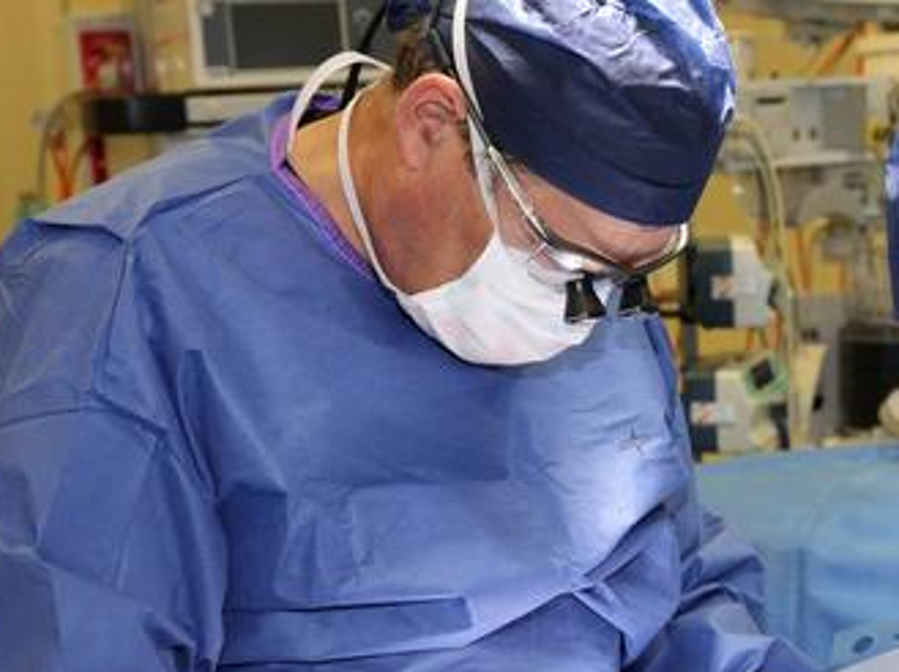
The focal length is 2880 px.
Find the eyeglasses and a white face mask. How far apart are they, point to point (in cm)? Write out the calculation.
Eyeglasses: at (545, 239), depth: about 174.4 cm
White face mask: at (474, 296), depth: about 177.0 cm
Difference across the image: about 5.6 cm
Depth difference = 177.0 - 174.4 = 2.6 cm
Straight-line distance = sqrt(difference across the image^2 + depth difference^2) = sqrt(5.6^2 + 2.6^2) = 6.2 cm
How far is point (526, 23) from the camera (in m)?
1.679
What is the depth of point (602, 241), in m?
1.762
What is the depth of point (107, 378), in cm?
165.4
